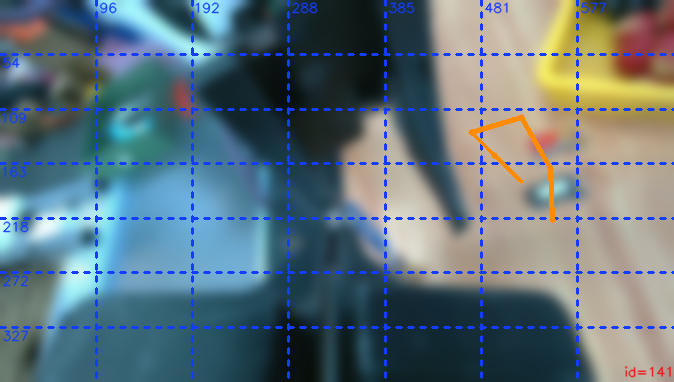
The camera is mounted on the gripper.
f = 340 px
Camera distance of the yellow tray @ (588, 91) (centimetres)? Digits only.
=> 31.6
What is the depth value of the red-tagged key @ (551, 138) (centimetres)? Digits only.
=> 36.8
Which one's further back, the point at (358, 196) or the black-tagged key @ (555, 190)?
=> point at (358, 196)
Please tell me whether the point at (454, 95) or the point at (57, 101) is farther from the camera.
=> point at (57, 101)
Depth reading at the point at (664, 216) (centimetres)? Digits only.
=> 30.7
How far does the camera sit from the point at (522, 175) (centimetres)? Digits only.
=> 37.0
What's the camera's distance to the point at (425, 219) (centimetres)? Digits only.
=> 39.9
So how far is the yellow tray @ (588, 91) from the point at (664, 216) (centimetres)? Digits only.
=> 13.2
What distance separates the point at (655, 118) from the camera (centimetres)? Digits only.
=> 32.9
